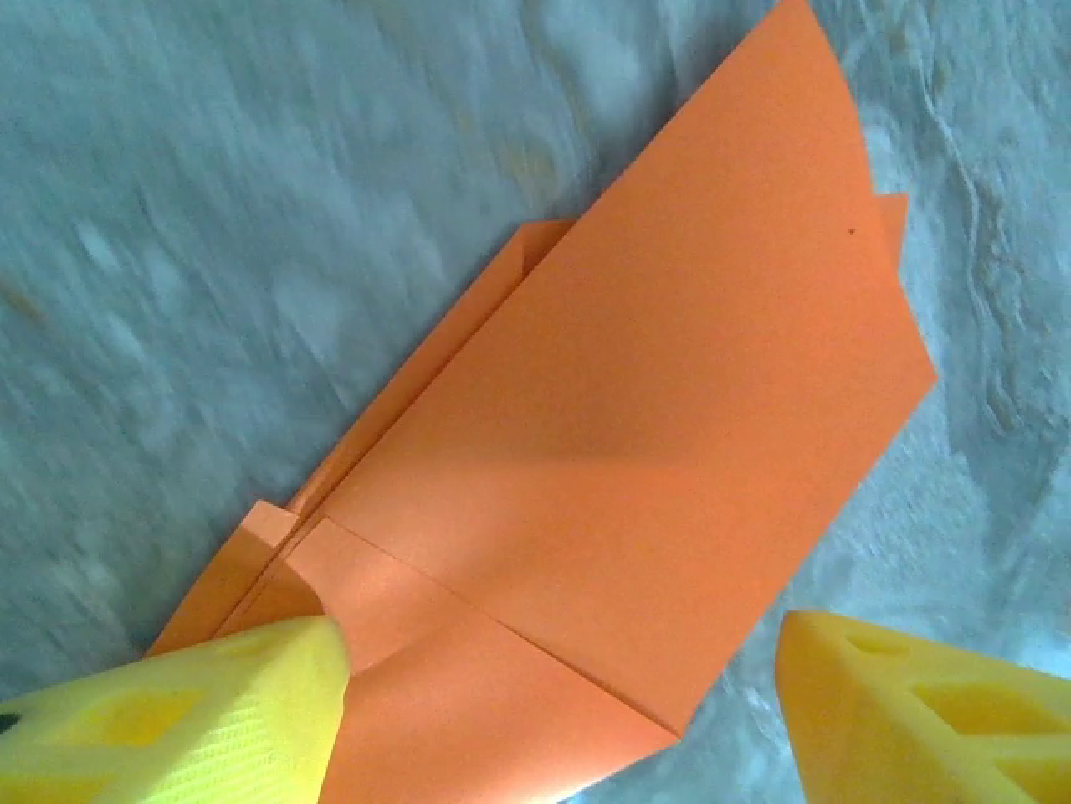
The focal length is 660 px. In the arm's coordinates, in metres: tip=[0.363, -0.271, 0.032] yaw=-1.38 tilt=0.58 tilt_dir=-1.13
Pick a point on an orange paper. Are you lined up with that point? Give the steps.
Orange paper: at (636, 453)
Spot straight below the gripper: (507, 602)
Offset right in the image: about 0.023 m
Offset up in the image: about 0.021 m
Image right, in the arm's axes = (cos(yaw), sin(yaw)) = (cos(-1.38), sin(-1.38)) = (0.190, -0.982)
Image up, in the arm's axes = (-sin(yaw), cos(yaw)) = (0.982, 0.190)
Move = offset right * image right + offset up * image up = 0.023 * (0.190, -0.982) + 0.021 * (0.982, 0.190) = (0.025, -0.019) m
New position = tip + move = (0.363, -0.271) + (0.025, -0.019) = (0.388, -0.290) m
Distance to move = sqrt(0.025^2 + (-0.019)^2) = 0.031 m
Lined up (within 0.02 m)? 0.031 >= 0.02, so no
